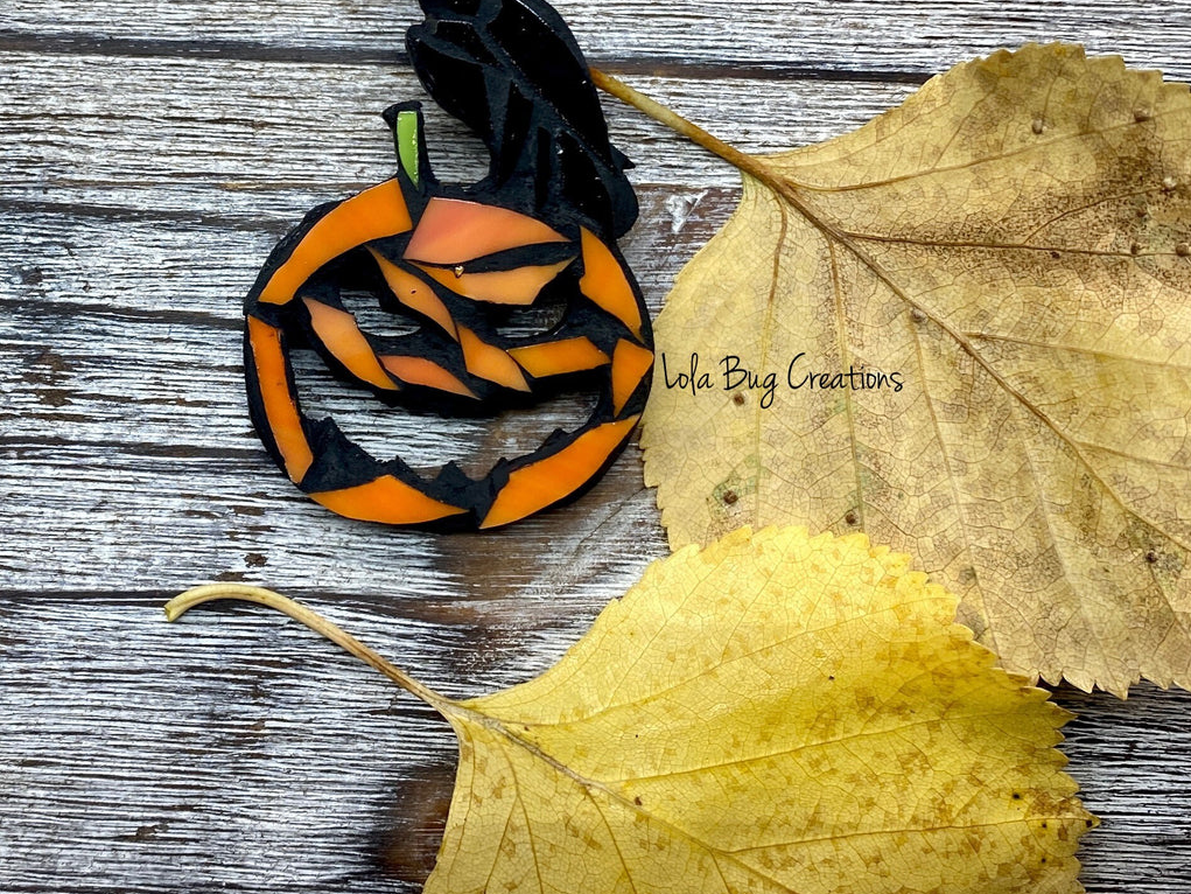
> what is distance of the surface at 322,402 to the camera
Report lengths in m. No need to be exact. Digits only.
0.12
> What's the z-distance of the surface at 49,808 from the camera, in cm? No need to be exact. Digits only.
11
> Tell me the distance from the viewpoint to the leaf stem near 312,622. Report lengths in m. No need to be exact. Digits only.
0.11
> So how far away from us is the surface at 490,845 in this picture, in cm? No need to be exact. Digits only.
11
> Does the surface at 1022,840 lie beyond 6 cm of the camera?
Yep.
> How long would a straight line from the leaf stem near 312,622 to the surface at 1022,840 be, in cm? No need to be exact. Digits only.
5
